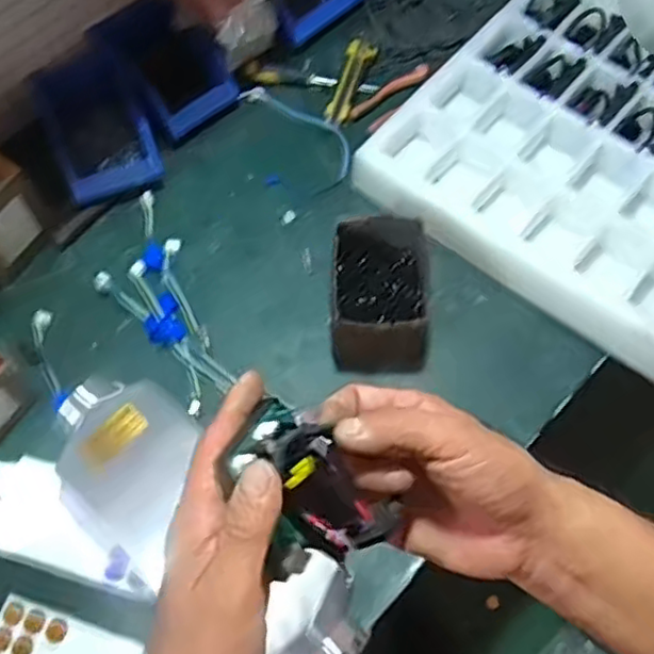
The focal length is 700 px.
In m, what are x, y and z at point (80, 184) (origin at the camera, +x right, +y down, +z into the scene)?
(-0.303, -0.175, 0.842)

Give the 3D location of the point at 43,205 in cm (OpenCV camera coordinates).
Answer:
(-34.3, -14.7, 82.6)

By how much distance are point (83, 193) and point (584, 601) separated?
0.708 metres

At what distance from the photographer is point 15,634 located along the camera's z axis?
0.690 meters

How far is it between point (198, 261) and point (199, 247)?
20 mm

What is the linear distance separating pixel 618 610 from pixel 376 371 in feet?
1.519

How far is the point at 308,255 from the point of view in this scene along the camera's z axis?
0.861m

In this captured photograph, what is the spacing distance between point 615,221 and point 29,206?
2.262 feet

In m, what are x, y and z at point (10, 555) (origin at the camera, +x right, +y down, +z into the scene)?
(-0.332, 0.240, 0.723)

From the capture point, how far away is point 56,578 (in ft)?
2.351

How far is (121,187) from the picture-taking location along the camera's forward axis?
2.815ft

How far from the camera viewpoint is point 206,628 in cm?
30.3

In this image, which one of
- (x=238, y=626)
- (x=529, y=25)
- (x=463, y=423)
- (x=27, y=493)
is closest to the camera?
(x=238, y=626)

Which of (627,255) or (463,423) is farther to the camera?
(627,255)

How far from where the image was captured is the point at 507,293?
0.829 meters

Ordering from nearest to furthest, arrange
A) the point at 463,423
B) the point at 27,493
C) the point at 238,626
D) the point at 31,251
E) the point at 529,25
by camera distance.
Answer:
the point at 238,626, the point at 463,423, the point at 27,493, the point at 31,251, the point at 529,25

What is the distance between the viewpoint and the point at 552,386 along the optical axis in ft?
2.691

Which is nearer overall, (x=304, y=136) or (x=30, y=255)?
(x=30, y=255)

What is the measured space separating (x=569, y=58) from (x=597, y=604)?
751 mm

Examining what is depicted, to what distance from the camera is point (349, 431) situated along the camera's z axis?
0.370 m

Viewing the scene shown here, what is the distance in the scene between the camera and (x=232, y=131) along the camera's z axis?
93.6cm

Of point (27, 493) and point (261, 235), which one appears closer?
point (27, 493)

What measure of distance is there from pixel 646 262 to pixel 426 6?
49.1 cm
